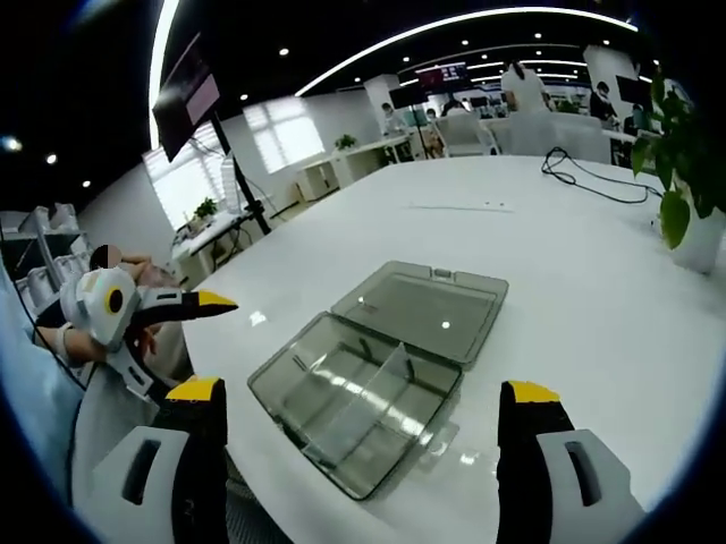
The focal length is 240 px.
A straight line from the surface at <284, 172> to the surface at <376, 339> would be 518.9 centimetres long.
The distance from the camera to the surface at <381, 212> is 60.0 centimetres.
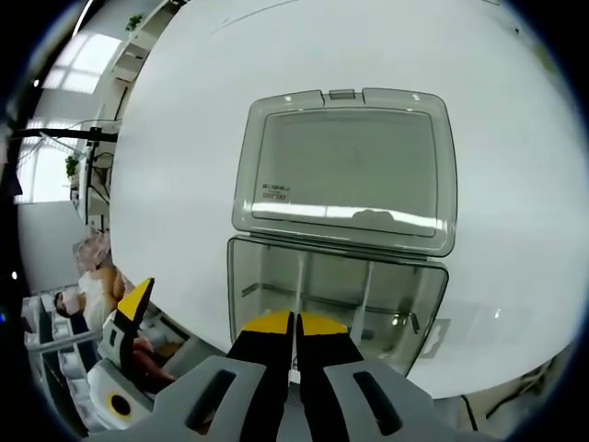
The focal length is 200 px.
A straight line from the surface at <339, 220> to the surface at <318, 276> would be 6.2 centimetres long.
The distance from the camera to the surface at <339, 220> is 13.2 centimetres.
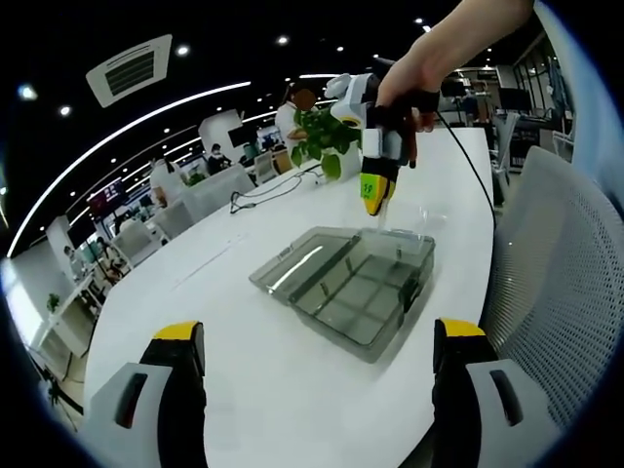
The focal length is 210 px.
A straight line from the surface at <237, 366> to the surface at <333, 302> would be 15.3 centimetres long.
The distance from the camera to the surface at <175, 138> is 431.9 centimetres.
